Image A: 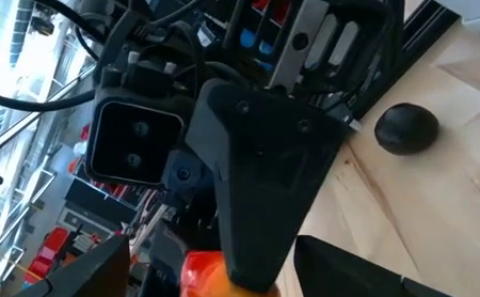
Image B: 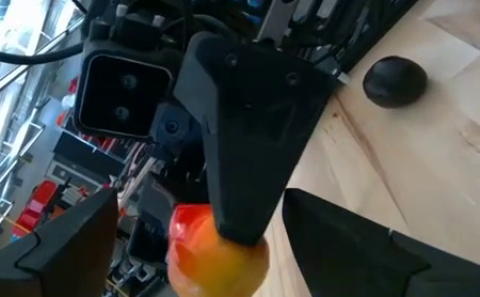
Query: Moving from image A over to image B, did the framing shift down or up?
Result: Down.
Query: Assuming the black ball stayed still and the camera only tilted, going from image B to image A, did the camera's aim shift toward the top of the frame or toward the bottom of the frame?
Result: Toward the top of the frame.
